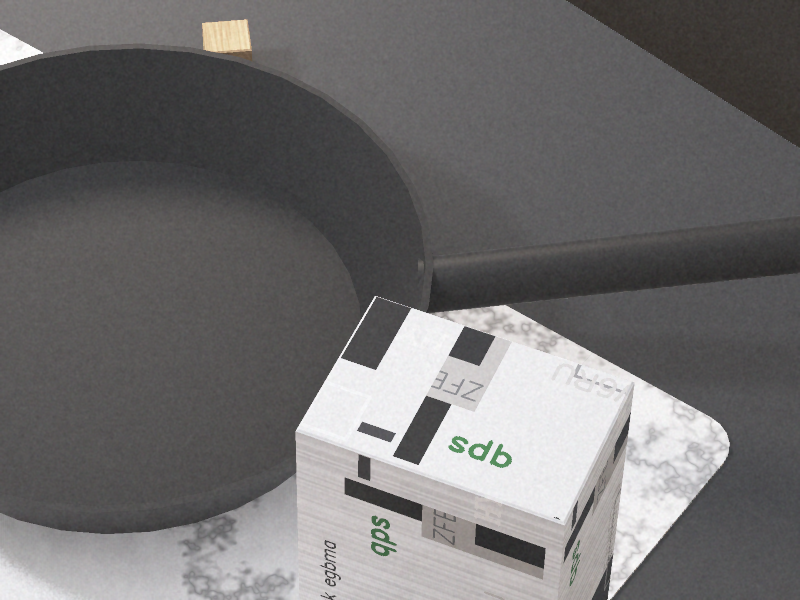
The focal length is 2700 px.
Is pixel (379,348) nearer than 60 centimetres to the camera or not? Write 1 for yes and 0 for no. 0
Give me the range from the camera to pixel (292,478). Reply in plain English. Maybe 101.6 centimetres.
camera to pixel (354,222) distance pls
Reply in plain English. It's 108.0 centimetres away.
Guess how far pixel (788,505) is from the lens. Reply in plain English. Close to 101.3 centimetres.
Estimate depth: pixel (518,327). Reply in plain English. Maybe 106.8 centimetres.
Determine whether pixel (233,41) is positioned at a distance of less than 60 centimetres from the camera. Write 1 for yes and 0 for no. 0
